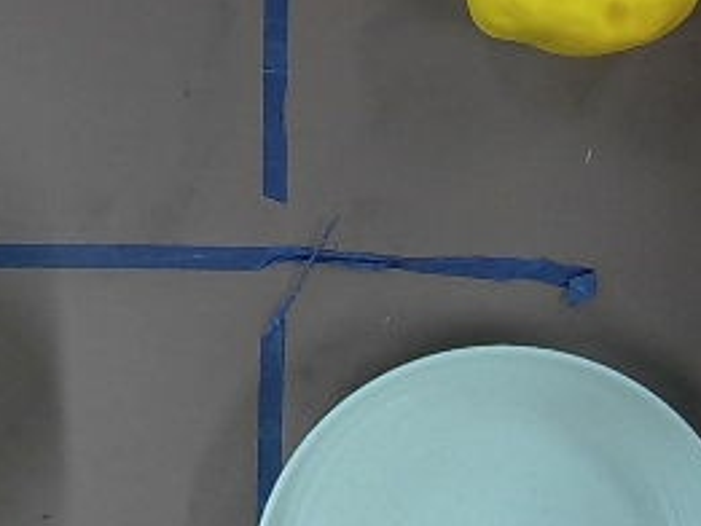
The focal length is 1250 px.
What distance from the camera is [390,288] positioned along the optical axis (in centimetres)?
52.4

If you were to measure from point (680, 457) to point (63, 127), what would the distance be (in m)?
0.284

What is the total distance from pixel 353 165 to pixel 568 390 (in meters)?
0.125

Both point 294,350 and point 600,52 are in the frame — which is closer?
point 600,52

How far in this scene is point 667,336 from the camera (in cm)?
53.8

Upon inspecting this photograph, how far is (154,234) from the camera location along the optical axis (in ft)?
1.675

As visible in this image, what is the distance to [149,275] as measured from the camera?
1.679 ft

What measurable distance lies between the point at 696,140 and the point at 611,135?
35 millimetres

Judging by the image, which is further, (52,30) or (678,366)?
(678,366)

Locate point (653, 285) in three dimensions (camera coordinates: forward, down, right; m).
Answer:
(0.535, 0.009, 0.124)

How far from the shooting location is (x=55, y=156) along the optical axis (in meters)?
0.502

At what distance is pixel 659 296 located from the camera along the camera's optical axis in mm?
536

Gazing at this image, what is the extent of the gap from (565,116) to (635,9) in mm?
65

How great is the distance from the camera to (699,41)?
0.526 metres

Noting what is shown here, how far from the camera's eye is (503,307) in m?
0.529

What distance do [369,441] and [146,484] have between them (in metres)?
0.094

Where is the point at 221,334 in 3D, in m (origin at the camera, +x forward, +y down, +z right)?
(0.518, 0.030, -0.053)

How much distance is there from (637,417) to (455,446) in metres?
0.074

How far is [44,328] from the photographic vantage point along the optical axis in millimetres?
509

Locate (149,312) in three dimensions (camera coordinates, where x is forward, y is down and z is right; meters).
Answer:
(0.514, 0.021, -0.083)
